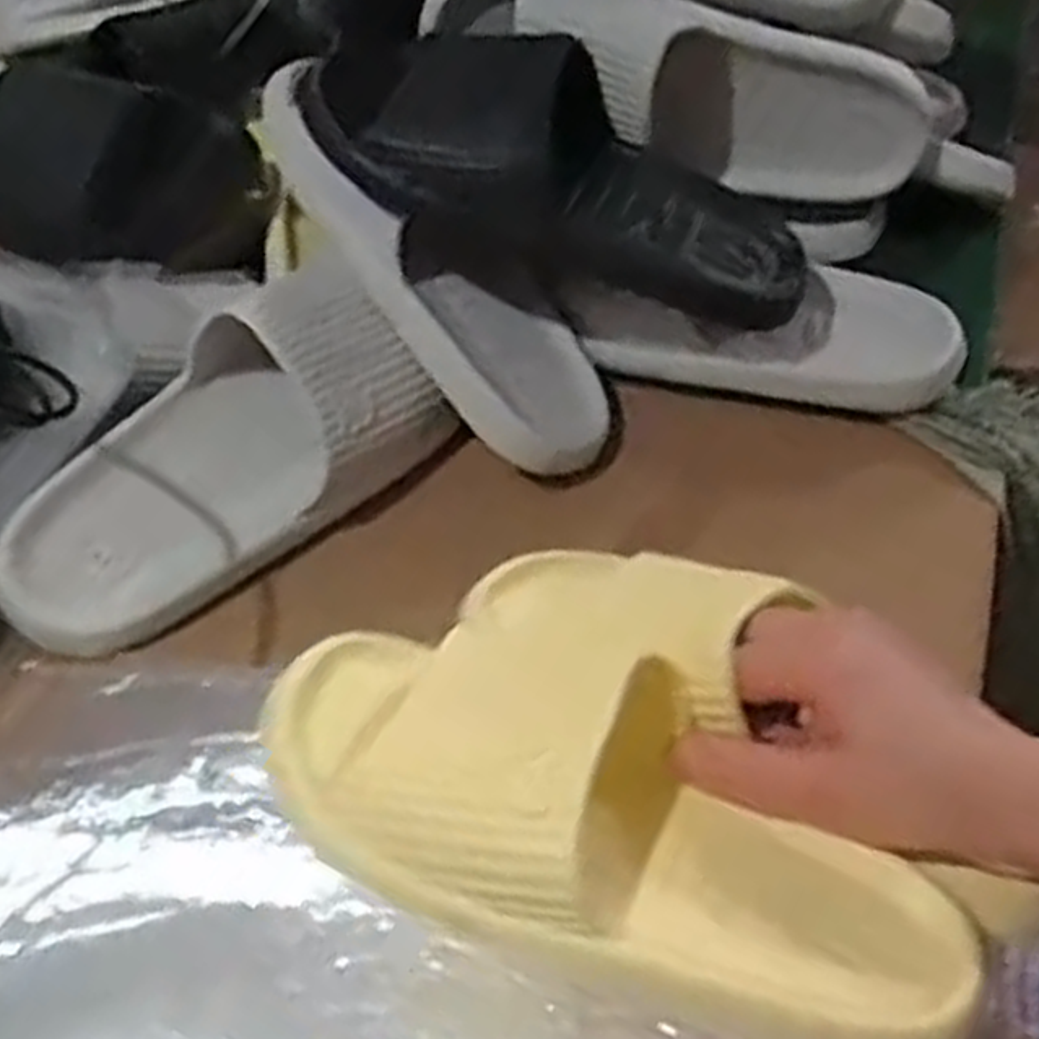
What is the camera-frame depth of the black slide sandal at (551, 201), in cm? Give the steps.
Edge pixels: (303, 70), (810, 275)
Physical size across the line of sight ≈ 29.2 cm
Size in the image = √((810 − 303)² + (275 − 70)²) = 547 px
Focal length ≈ 1280 px
Depth = focal length × physical size ÷ size in the image = 1280 × 29.2 ÷ 547 = 68.3 cm
